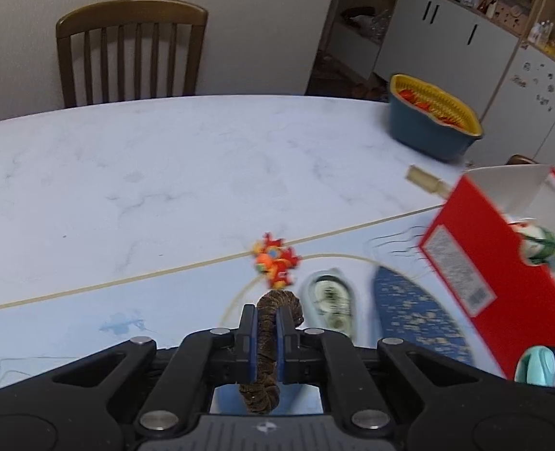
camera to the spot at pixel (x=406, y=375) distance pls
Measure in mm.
The depth is 75 millimetres.
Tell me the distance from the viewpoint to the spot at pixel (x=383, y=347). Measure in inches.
About 3.8 inches from the camera.
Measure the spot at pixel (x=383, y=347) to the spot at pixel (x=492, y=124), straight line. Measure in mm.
They're about 2284 millimetres apart.
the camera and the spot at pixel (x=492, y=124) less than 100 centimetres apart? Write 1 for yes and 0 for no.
0
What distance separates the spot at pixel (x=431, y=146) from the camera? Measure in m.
Estimated at 0.541 metres.
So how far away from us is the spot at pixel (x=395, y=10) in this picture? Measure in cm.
224.3 centimetres or so.
